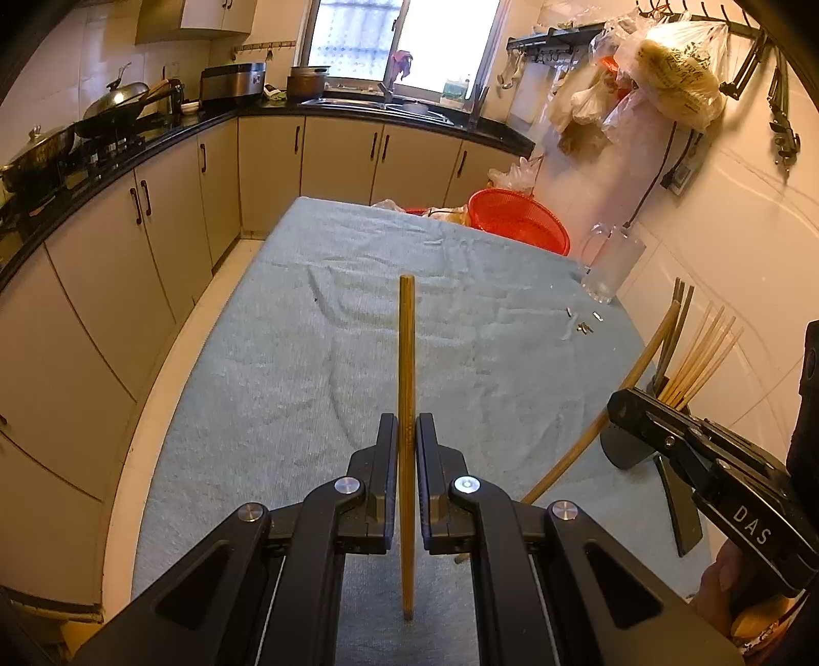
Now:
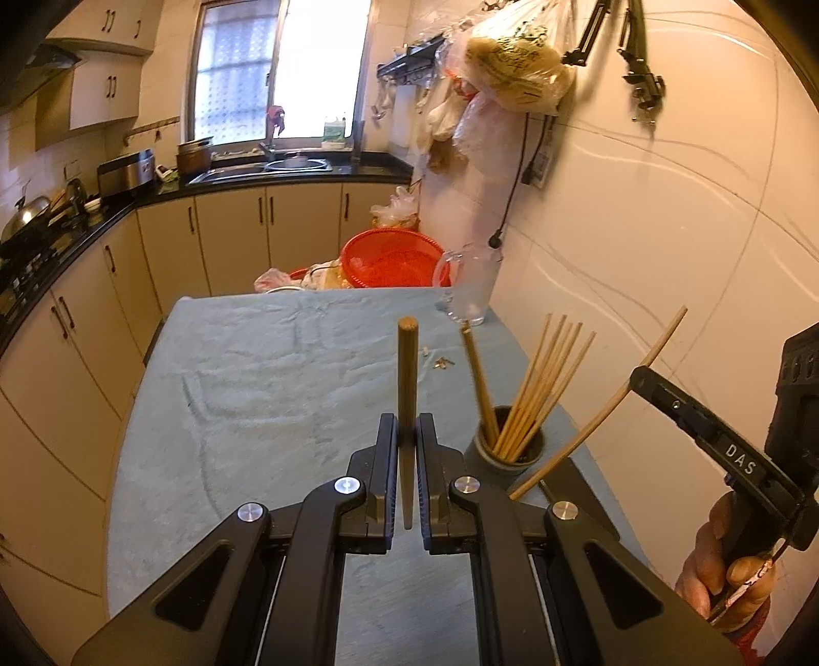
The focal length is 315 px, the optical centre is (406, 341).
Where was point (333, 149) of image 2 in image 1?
[452, 107]
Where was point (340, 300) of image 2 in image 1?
[485, 241]
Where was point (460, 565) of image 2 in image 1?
hidden
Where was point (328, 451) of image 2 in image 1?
[488, 384]
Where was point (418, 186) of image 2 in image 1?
[539, 162]
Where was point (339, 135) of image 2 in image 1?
[459, 95]
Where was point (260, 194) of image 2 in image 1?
[377, 129]
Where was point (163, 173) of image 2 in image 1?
[269, 91]
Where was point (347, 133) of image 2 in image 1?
[467, 96]
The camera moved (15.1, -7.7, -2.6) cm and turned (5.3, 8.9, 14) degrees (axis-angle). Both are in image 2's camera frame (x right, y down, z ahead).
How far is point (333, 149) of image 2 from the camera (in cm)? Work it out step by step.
In image 1: (452, 107)
Lens distortion: too large to triangulate
Depth: about 167.6 cm
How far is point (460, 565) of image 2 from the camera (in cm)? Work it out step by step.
In image 1: hidden, so can't triangulate
Depth: about 28.4 cm
